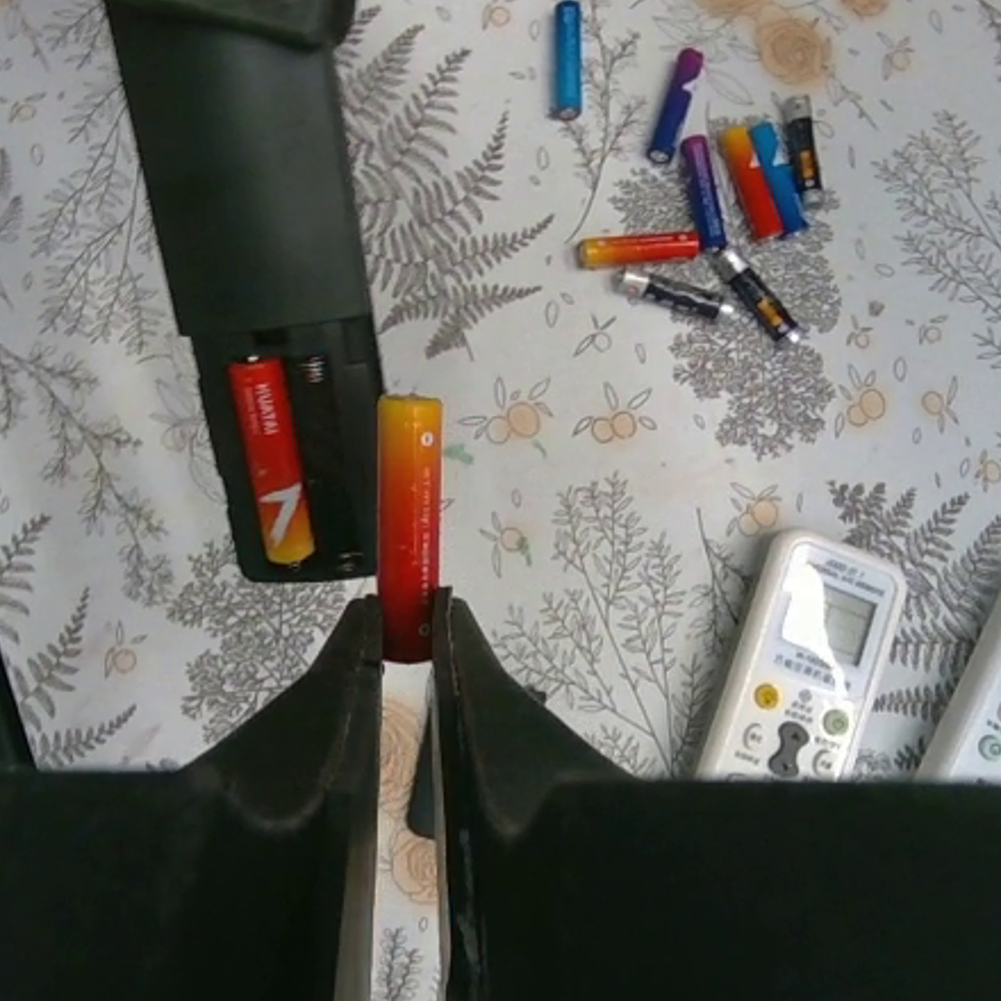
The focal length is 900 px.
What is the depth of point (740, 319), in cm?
33.1
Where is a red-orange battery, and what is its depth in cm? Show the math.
Location: (410, 515)
Endpoints: (410, 396), (410, 663)
Size in pixels = 663 - 396 = 267 px
Real size: about 4.2 cm
Distance from the camera = focal length * real size / size in pixels = 900 * 4.2 / 267 = 14.2 cm
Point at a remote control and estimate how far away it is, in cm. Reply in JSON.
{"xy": [237, 174], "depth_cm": 15.7}
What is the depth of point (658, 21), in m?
0.341
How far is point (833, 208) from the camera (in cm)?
33.8
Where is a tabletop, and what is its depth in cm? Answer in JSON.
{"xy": [10, 335], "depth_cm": 31.2}
